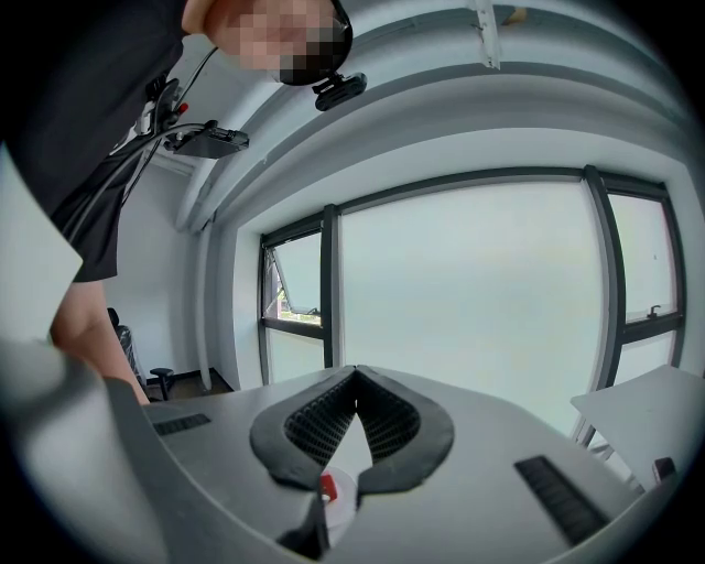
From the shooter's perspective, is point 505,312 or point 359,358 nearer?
point 505,312

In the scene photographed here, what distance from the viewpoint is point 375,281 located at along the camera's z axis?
39.47 inches

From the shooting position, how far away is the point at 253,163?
0.805 meters

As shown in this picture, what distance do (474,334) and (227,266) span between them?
2055 millimetres

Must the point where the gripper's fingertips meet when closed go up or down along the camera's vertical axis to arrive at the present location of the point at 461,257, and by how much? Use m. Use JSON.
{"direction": "up", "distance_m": 0.172}

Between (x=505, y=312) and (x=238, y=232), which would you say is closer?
(x=505, y=312)

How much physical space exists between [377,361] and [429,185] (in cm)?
106.9

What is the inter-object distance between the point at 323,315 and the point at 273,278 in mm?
869

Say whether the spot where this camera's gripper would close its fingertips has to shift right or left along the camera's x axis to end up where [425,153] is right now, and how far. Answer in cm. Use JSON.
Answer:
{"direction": "right", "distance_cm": 31.9}

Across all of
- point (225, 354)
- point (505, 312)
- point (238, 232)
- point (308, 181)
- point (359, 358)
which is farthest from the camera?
point (225, 354)

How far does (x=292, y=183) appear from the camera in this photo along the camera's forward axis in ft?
3.073

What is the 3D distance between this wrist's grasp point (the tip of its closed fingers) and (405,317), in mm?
860

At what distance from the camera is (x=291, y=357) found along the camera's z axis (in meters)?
1.334

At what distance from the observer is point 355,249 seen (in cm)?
108.1

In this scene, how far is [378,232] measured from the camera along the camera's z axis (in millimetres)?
1001

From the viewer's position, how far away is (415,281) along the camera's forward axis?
34.56 inches

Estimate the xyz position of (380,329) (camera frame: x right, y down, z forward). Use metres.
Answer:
(0.159, 0.298, 0.971)

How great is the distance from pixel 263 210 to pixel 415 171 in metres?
1.051

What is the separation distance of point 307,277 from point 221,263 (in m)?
1.072

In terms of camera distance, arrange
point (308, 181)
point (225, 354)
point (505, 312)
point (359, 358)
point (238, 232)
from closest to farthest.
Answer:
point (505, 312) < point (308, 181) < point (359, 358) < point (238, 232) < point (225, 354)

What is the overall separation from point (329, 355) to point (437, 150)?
1.253 metres

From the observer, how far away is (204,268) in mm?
1517

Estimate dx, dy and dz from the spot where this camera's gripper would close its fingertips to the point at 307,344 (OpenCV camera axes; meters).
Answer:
(-0.352, 0.444, 1.118)

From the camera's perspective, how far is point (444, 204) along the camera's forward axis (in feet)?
2.637

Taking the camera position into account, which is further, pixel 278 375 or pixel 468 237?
pixel 278 375

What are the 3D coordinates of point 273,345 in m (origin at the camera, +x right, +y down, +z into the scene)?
(-0.786, 0.636, 1.479)

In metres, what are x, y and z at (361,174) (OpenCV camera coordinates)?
(0.040, -0.541, 0.767)
